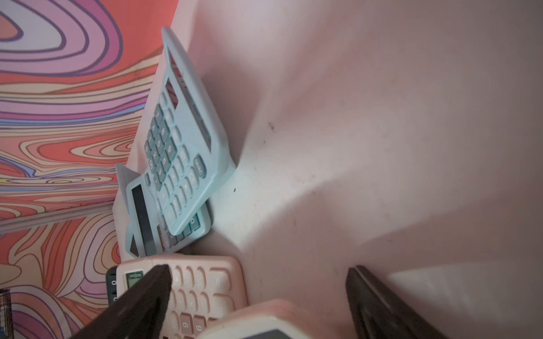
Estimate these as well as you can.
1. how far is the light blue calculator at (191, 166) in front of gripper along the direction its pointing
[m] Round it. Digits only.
0.08
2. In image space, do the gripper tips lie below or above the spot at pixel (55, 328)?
above
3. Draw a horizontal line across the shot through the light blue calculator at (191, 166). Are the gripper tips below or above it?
below
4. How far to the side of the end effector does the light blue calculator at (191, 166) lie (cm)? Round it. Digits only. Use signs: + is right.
-6
